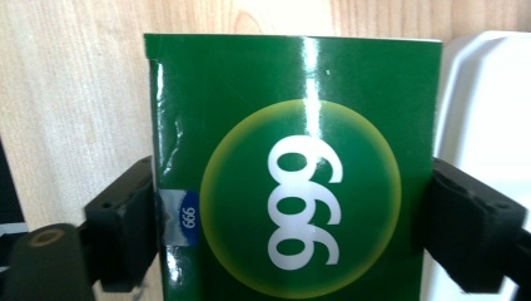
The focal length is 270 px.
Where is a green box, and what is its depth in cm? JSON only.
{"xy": [293, 116], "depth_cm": 6.0}
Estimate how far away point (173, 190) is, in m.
0.06
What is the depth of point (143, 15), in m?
0.13
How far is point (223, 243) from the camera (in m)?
0.06
